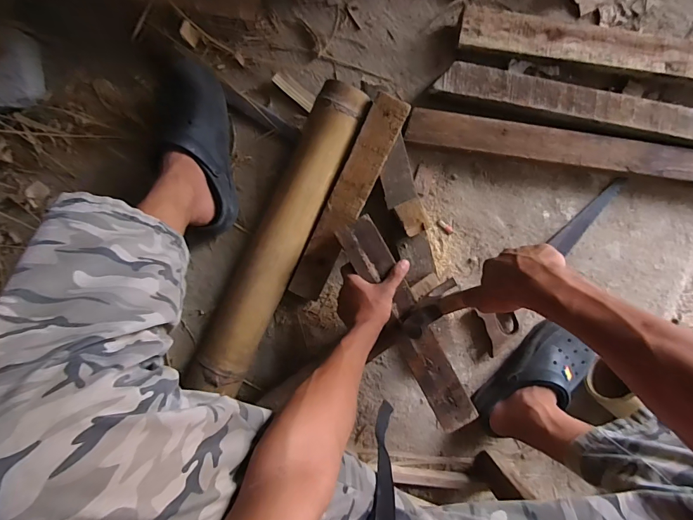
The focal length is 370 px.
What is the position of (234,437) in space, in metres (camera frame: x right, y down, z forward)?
(-0.098, 0.155, 0.326)

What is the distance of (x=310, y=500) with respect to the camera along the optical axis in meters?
0.297

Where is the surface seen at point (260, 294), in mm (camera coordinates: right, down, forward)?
(-146, 58, 628)

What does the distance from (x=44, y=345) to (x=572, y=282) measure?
1.418 ft

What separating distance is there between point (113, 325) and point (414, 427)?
60.0 cm

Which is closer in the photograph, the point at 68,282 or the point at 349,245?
the point at 68,282

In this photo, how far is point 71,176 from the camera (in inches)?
25.69

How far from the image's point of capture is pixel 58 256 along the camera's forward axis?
0.318 m

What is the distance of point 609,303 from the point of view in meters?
0.321

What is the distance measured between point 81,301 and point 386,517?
14.10 inches

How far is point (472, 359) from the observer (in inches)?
28.51

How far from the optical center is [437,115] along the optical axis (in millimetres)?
650

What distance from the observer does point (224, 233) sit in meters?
0.668

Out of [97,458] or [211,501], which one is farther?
[211,501]

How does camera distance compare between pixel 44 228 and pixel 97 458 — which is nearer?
pixel 97 458

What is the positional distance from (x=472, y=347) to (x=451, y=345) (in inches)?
2.87

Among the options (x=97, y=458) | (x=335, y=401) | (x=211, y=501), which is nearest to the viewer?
(x=97, y=458)

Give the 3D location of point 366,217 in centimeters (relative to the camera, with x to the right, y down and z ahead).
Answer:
(3.1, -6.7, 58.3)

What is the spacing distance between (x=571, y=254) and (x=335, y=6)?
25.31 inches

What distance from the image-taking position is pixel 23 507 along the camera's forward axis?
0.649 ft

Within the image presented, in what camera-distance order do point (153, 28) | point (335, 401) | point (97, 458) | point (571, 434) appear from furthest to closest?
point (153, 28) > point (571, 434) > point (335, 401) > point (97, 458)

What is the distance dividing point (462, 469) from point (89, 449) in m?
0.701

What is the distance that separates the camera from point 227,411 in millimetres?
325
